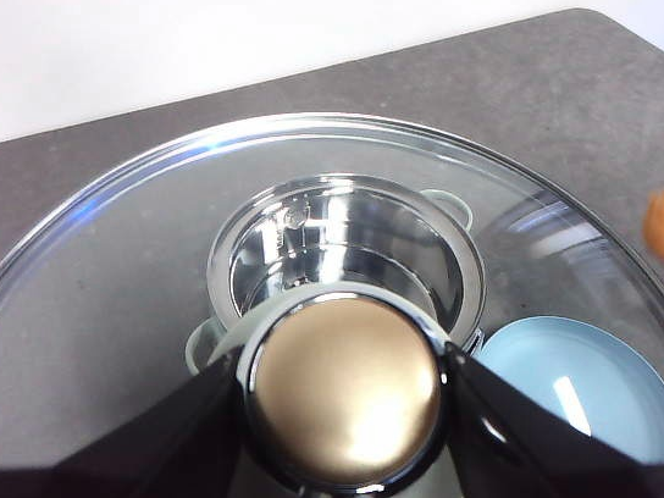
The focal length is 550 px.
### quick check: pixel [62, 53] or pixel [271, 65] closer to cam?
pixel [62, 53]

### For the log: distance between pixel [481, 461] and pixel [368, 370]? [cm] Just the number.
2.6

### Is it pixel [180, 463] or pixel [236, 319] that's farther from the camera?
pixel [236, 319]

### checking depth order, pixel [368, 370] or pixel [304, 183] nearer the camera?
pixel [368, 370]

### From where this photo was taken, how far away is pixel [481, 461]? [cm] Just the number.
9.8

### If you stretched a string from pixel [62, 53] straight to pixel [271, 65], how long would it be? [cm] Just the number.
30.2

